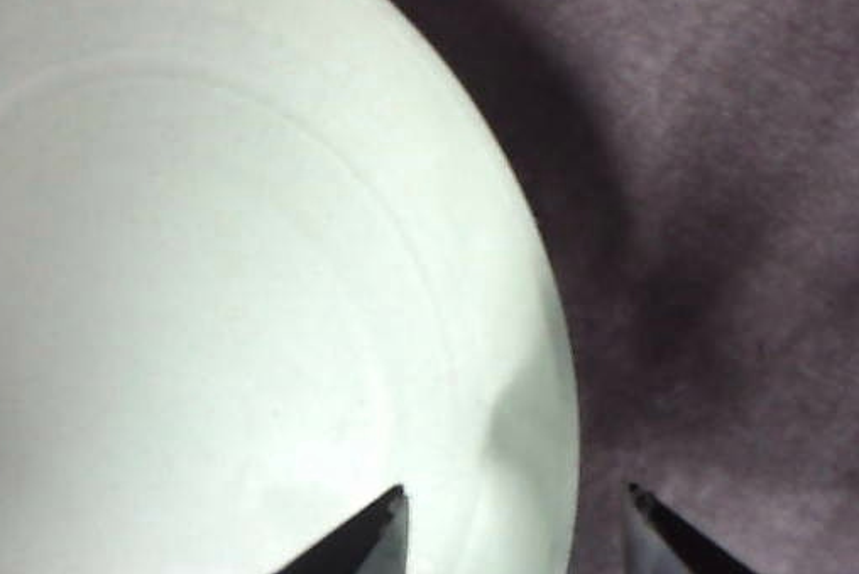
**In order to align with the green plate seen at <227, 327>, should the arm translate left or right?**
Left.

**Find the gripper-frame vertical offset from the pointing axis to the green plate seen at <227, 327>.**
0.017 metres up.

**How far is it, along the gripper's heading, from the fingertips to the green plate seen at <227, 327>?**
0.054 metres.

